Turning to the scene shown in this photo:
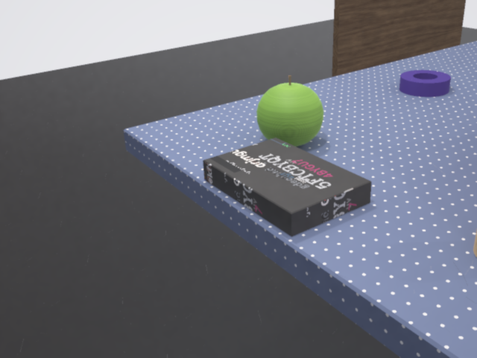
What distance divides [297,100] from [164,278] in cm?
147.4

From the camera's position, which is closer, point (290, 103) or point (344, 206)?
point (344, 206)

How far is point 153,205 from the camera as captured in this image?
241.7cm

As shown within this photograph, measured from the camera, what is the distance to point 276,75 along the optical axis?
420.4 centimetres

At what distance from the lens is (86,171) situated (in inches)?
108.96

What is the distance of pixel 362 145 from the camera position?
58.9 centimetres

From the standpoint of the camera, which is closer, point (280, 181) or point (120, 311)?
point (280, 181)

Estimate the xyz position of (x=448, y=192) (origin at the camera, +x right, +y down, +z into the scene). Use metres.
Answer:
(0.186, 0.012, 0.488)

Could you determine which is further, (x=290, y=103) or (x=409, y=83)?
(x=409, y=83)

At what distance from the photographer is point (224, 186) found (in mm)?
499

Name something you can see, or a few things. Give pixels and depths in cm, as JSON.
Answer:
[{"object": "box", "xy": [287, 184], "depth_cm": 46.6}]

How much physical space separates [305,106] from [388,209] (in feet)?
0.48

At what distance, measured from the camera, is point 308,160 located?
50.8 centimetres

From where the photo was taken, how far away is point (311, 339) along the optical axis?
162.5 centimetres

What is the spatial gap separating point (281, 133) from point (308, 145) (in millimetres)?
46

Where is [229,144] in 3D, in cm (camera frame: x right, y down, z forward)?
(-0.9, -3.8, 60.9)

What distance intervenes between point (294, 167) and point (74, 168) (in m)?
2.48

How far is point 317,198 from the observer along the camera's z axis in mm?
442
